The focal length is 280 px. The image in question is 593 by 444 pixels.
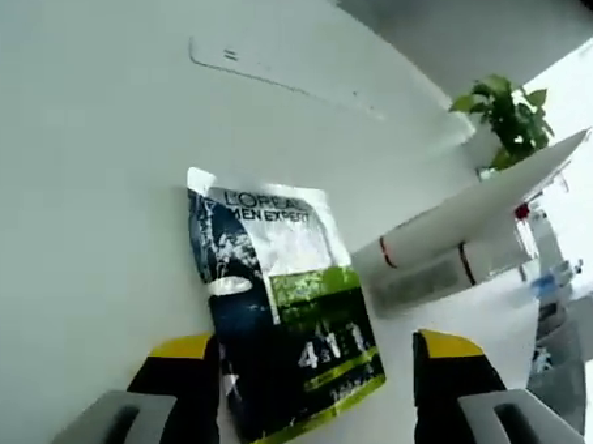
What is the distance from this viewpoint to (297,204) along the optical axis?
19.8 cm

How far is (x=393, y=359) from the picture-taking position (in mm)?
191

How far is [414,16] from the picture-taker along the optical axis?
1.981m

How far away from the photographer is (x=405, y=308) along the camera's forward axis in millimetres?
180

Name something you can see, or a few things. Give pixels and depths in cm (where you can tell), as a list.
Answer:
- skincare box [285,317]: 14.9 cm
- white worktop [54,158]

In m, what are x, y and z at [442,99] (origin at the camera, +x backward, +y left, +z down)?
(-0.956, -0.600, -0.508)

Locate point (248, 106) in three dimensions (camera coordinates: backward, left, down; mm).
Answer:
(-220, 42, -98)

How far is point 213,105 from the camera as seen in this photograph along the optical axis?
197 millimetres

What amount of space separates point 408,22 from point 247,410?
303.2cm

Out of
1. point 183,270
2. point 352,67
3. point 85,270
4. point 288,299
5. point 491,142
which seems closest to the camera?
point 85,270

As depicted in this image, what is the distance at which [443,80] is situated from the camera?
6.437 ft

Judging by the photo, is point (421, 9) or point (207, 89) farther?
point (421, 9)

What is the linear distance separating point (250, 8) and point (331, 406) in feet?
1.555

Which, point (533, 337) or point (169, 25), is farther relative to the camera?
point (533, 337)

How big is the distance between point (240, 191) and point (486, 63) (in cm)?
255.2

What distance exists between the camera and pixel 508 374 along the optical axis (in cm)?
31.8

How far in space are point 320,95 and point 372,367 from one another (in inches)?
11.30

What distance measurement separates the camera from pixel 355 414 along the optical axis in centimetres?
15.0
